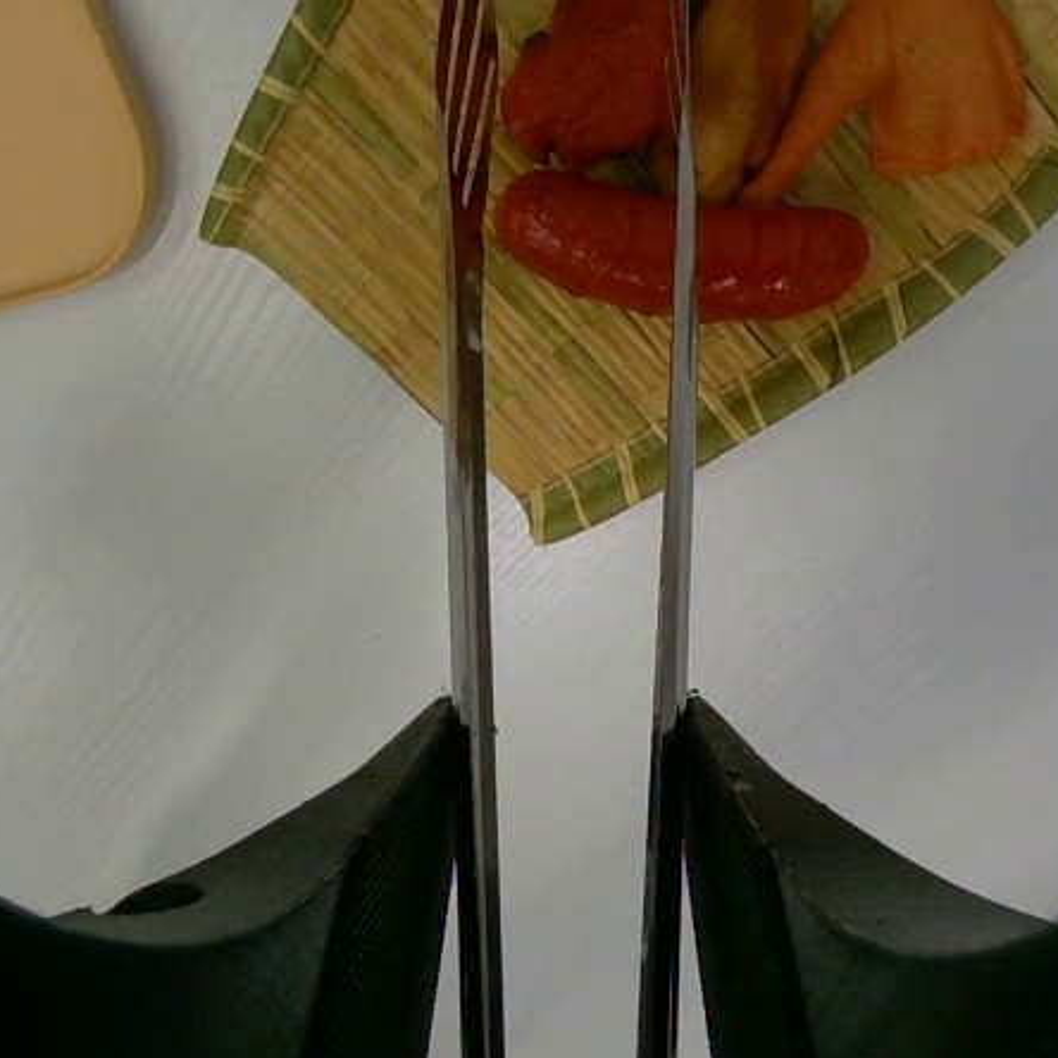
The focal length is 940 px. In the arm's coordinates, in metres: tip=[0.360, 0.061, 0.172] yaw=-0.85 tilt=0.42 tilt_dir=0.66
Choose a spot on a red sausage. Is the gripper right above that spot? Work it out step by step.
Red sausage: pixel (773, 263)
Where the gripper would land: (561, 448)
Gap right in the image ≈ 0.053 m
Gap up in the image ≈ 0.052 m
Image right, in the arm's axes = (cos(yaw), sin(yaw)) = (cos(-0.85), sin(-0.85)) = (0.660, -0.751)
Image up, in the arm's axes = (-sin(yaw), cos(yaw)) = (0.751, 0.660)
Move = gap right × image right + gap up × image up = 0.053 × (0.660, -0.751) + 0.052 × (0.751, 0.660) = (0.074, -0.005) m
Target = tip + move = (0.360, 0.061) + (0.074, -0.005) = (0.434, 0.056) m
Distance to move = √(0.074² + (-0.005)²) = 0.074 m
Lined up (within 0.02 m)? 0.074 ≥ 0.02, so no
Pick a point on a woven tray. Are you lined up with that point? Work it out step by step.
Woven tray: pixel (322, 191)
Where the gripper would land: (561, 448)
Gap right in the image ≈ -0.060 m
Gap up in the image ≈ 0.068 m
Image right, in the arm's axes = (cos(yaw), sin(yaw)) = (cos(-0.85), sin(-0.85)) = (0.660, -0.751)
Image up, in the arm's axes = (-sin(yaw), cos(yaw)) = (0.751, 0.660)
Move = gap right × image right + gap up × image up = -0.060 × (0.660, -0.751) + 0.068 × (0.751, 0.660) = (0.011, 0.090) m
Target = tip + move = (0.360, 0.061) + (0.011, 0.090) = (0.371, 0.151) m
Distance to move = √(0.011² + 0.090²) = 0.091 m
Lined up (within 0.02 m)? 0.091 ≥ 0.02, so no
